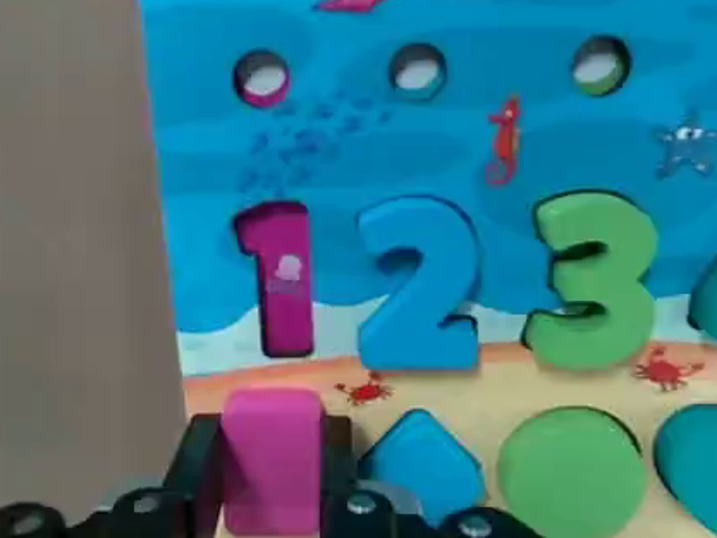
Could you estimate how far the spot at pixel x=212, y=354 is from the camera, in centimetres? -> 14.4 cm
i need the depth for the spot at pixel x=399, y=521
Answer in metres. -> 0.115 m
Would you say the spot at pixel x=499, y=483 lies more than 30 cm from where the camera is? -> nope
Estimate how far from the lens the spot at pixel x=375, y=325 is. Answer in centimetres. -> 13.8 cm
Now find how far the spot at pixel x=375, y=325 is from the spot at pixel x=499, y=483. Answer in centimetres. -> 4.9 cm
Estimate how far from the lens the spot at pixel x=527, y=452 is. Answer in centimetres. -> 15.1 cm
